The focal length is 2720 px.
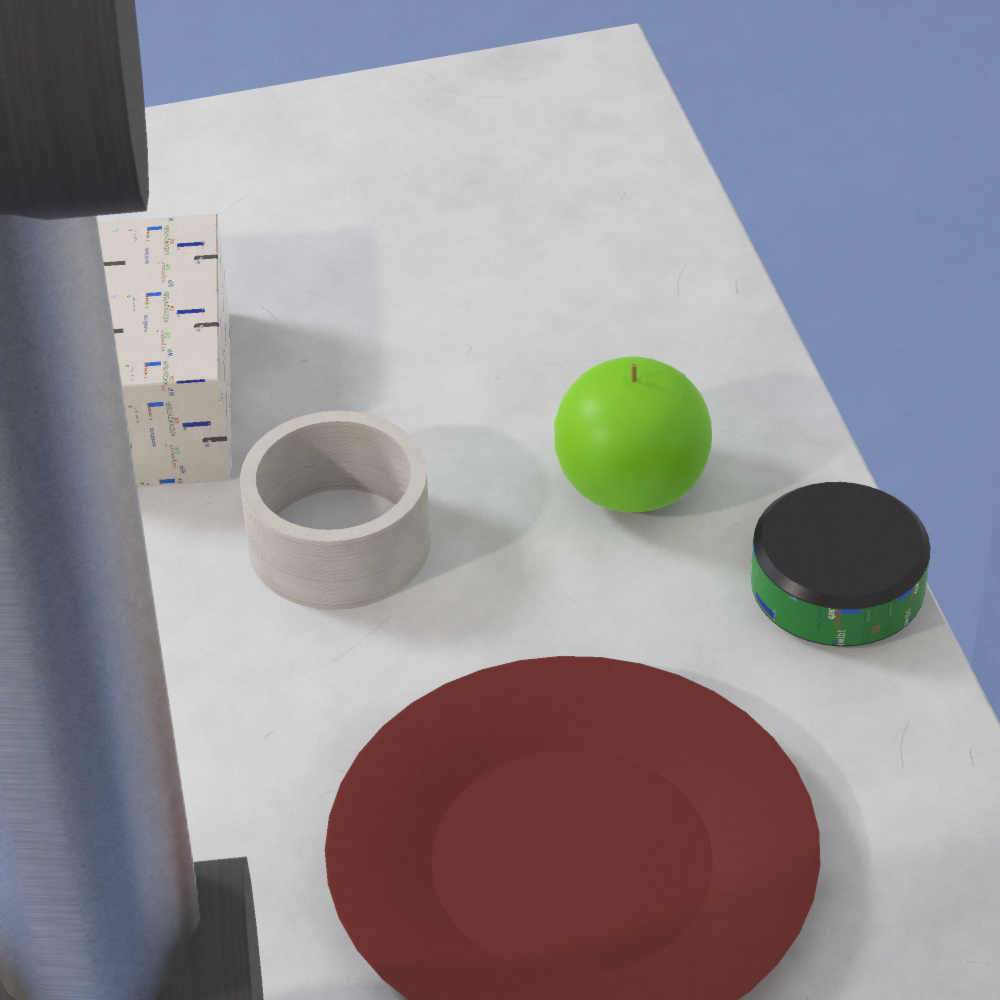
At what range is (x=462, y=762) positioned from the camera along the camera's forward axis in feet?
4.10

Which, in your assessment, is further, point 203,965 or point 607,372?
point 607,372

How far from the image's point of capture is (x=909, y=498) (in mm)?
2646

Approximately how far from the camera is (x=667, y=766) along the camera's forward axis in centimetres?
124.7

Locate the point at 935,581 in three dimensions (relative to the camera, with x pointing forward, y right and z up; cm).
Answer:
(256.7, 41.1, -7.7)

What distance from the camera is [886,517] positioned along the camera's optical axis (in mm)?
1317

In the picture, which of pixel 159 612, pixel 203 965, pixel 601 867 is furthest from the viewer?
pixel 159 612

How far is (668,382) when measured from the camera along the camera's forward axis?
133.6 centimetres

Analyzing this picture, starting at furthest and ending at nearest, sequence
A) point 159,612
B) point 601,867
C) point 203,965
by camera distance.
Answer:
point 159,612
point 601,867
point 203,965

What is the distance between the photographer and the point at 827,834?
122.5 centimetres

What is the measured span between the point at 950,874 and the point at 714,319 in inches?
15.18

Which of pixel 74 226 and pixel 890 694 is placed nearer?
pixel 74 226

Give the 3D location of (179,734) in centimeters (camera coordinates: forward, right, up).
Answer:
(127.5, -15.0, -11.0)

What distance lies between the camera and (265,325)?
1.48 meters

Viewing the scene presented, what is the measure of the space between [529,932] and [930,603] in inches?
10.92

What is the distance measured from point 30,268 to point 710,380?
2.297 ft

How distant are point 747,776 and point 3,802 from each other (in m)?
0.43

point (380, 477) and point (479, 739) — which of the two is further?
point (380, 477)

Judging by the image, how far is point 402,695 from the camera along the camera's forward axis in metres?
1.29

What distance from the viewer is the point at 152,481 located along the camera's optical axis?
1.39 m

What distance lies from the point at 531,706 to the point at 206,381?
23.6 centimetres

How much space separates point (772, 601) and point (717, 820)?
0.13 m

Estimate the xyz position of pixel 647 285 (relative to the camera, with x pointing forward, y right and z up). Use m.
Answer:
(1.497, 0.081, 0.118)
